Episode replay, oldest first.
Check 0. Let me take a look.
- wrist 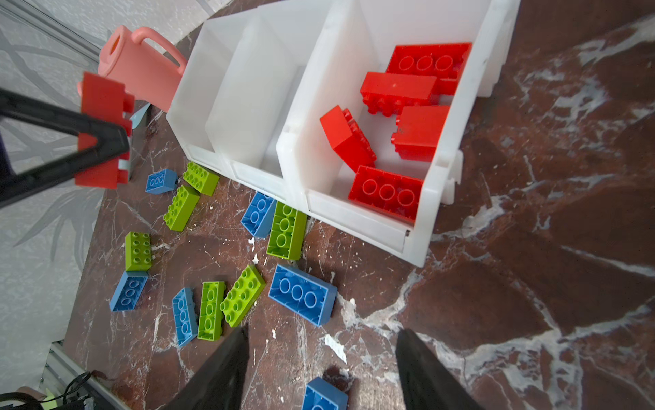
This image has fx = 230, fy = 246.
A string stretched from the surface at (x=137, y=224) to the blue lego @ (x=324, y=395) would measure 0.486 metres.
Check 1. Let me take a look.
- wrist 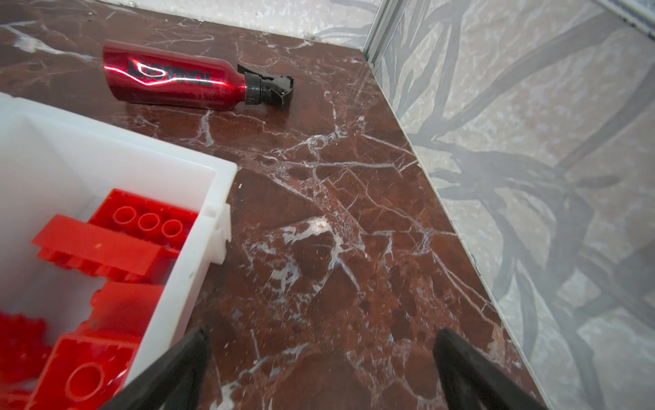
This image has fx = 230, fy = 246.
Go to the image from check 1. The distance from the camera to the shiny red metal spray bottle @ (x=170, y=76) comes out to 0.217 metres.
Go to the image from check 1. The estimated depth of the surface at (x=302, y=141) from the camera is 0.282 metres.
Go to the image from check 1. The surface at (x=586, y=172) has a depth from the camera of 0.227 metres.
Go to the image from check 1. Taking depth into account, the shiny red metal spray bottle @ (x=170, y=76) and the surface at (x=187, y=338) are 0.227 metres apart.
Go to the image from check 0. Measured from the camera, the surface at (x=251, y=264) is 0.288 metres away.
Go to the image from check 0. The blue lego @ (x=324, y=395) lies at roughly 0.186 metres from the camera.
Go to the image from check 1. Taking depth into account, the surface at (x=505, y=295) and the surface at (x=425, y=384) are 0.188 metres apart.
